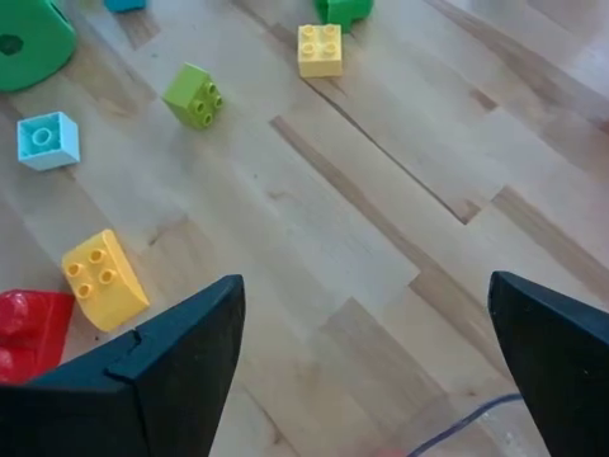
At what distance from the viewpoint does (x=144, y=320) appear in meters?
0.283

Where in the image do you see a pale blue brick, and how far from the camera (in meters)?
(46, 137), 0.314 meters

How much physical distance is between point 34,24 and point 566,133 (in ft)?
1.279

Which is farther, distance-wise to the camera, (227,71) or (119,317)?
(227,71)

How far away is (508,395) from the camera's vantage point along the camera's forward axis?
0.241m

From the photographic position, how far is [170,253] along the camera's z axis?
0.966ft

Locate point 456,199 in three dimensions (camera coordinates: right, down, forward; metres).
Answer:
(0.105, -0.020, 0.279)

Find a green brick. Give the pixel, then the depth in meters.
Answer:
[194, 94], 0.291 meters

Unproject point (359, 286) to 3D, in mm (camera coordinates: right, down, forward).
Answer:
(37, 38, 271)

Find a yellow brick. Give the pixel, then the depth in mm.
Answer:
(105, 279), 273 mm

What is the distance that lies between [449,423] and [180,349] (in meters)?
0.222

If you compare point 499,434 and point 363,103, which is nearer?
point 499,434

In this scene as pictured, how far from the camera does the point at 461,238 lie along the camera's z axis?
271mm

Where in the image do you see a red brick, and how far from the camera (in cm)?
(17, 333), 25.8 cm

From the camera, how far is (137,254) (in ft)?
0.975

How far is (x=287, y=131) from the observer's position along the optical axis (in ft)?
1.015

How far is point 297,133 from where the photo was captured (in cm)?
30.8

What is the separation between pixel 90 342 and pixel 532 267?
0.964 feet

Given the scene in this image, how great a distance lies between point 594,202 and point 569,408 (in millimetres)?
247

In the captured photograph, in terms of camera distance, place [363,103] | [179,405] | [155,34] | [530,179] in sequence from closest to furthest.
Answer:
[179,405]
[530,179]
[363,103]
[155,34]

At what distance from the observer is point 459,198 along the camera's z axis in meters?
0.278
